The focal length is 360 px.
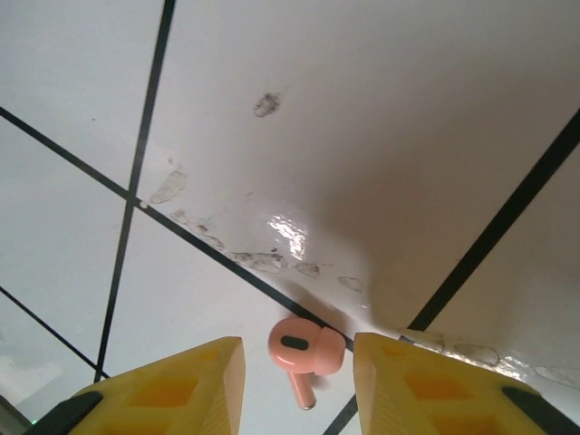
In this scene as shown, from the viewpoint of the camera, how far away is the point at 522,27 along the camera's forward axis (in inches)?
2.63

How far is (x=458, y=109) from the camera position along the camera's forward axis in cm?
7.5

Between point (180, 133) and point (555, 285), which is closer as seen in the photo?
point (555, 285)

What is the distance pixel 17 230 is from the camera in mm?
163

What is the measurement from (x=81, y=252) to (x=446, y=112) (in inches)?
5.67

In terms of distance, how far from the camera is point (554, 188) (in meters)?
0.07

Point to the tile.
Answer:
[263, 105]

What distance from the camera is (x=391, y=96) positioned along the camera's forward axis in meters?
0.08

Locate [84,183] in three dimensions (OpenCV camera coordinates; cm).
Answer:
(-7.7, -1.4, 13.3)

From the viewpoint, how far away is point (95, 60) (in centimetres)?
11.2

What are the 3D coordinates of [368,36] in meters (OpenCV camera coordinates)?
(0.017, -0.041, 0.078)

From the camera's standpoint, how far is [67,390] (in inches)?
7.65

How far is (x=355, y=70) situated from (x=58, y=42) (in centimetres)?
10.0

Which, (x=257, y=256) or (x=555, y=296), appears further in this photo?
(x=257, y=256)

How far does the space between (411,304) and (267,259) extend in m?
0.04

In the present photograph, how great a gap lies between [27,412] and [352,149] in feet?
0.88

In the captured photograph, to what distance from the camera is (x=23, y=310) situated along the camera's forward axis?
185 mm

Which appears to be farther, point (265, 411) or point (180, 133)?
point (265, 411)
